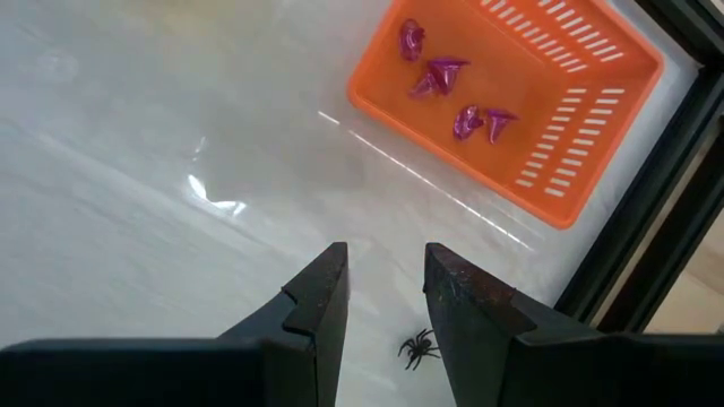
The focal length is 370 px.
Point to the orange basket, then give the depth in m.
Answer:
(453, 140), 0.244 m

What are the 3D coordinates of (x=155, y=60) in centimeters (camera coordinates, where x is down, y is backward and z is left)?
(-7.7, -20.0, 11.2)

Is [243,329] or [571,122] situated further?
[571,122]

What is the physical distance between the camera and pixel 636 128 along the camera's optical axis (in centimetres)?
27.9

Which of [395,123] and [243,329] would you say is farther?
[395,123]

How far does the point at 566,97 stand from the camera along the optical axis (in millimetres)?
249

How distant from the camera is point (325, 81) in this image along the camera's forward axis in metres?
0.222

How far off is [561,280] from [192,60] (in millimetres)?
303

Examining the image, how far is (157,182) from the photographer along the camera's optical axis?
212 mm

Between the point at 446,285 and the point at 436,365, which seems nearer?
the point at 446,285

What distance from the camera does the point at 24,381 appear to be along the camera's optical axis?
3.4cm

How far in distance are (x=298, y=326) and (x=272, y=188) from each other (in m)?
0.174

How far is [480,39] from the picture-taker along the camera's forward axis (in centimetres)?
23.5

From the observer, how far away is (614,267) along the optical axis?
11.07 inches

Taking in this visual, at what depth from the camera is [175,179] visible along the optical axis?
0.214 meters

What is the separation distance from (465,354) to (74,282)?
231 millimetres

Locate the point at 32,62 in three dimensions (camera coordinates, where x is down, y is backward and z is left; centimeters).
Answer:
(-7.1, -18.8, 16.9)

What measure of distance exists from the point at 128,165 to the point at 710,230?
1.495ft
